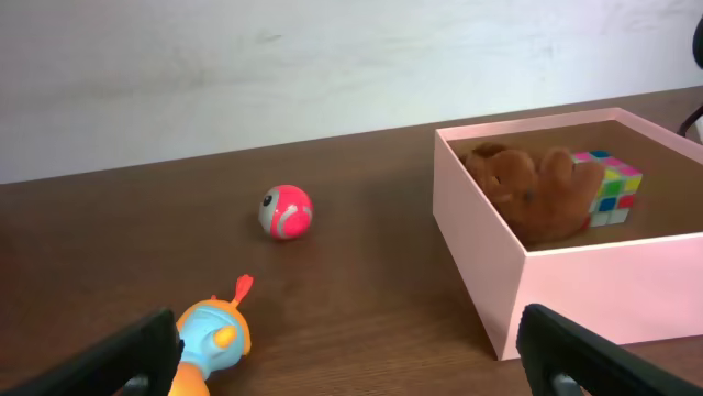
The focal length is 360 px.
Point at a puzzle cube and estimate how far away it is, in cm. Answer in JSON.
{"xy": [613, 201], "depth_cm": 34.3}
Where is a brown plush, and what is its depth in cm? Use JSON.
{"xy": [540, 188], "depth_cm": 32.1}
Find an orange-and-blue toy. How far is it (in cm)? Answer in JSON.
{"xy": [213, 329], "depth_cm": 24.8}
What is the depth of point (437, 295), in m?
0.31
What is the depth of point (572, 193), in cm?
32.0
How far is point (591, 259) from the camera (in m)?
0.20
